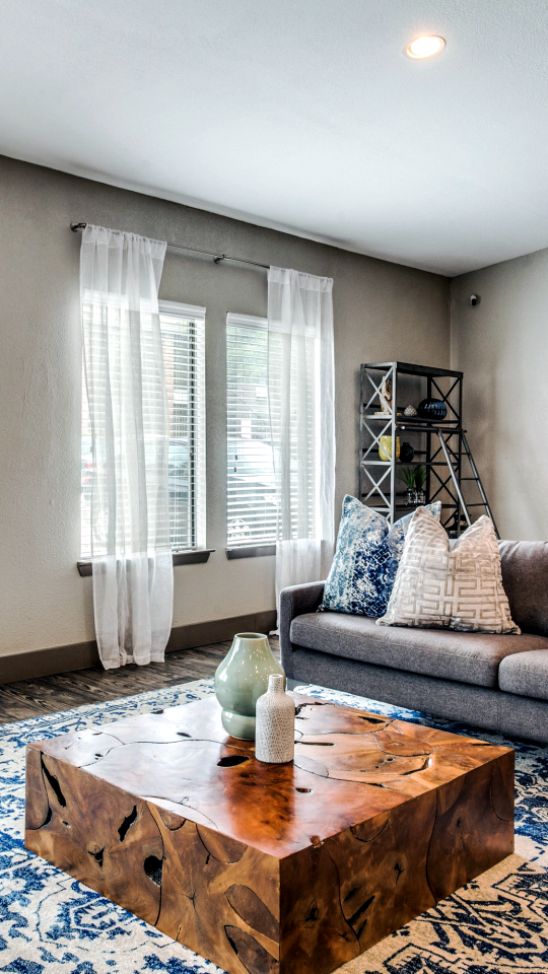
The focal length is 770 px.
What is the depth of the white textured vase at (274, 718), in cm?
191.6
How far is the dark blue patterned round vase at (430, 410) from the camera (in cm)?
586.7
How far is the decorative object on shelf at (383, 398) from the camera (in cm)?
565.2
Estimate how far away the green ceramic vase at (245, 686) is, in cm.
205.5
